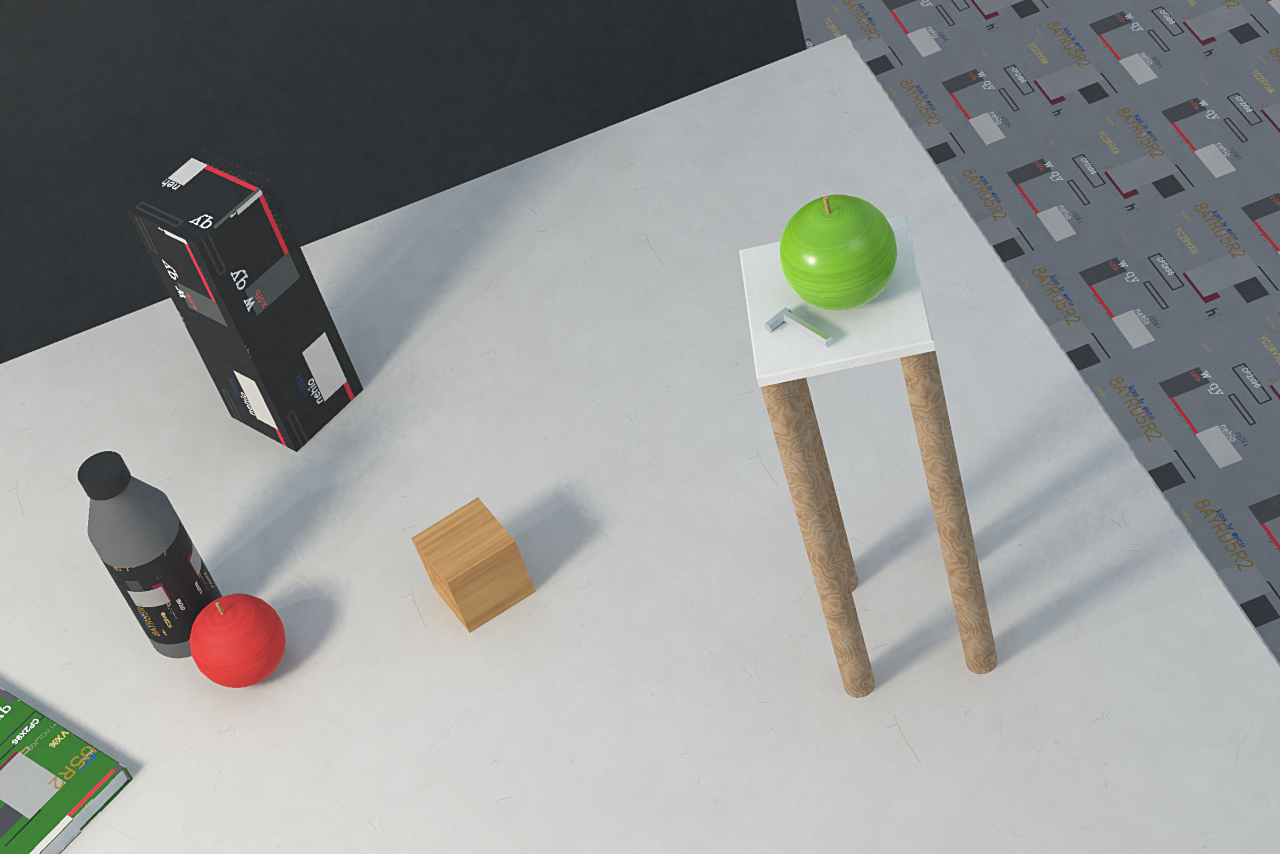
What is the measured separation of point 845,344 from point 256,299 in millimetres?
520

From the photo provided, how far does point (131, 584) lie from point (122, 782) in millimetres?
125

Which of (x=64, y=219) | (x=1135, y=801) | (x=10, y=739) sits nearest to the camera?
(x=1135, y=801)

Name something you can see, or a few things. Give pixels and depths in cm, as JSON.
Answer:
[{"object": "hex key", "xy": [799, 325], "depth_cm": 126.2}, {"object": "block", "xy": [474, 564], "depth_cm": 152.1}]

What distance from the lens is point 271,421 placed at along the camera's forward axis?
169.5cm

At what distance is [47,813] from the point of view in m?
1.509

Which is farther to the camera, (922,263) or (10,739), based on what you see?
(922,263)

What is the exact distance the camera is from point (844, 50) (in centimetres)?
187.5

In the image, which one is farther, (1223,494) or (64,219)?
(1223,494)

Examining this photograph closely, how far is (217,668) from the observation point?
1.530 metres

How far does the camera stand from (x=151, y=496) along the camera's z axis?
60.00 inches

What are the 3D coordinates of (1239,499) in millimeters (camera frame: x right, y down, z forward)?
(602, 73, 2430)

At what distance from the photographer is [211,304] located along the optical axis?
161.8 centimetres

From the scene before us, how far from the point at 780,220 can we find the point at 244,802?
1.894ft

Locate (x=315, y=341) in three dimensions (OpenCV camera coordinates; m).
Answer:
(-0.225, -0.059, 1.678)

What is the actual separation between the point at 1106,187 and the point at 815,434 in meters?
1.479

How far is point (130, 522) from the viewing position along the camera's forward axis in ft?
4.960

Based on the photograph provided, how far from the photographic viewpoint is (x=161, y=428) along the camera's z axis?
1755 millimetres
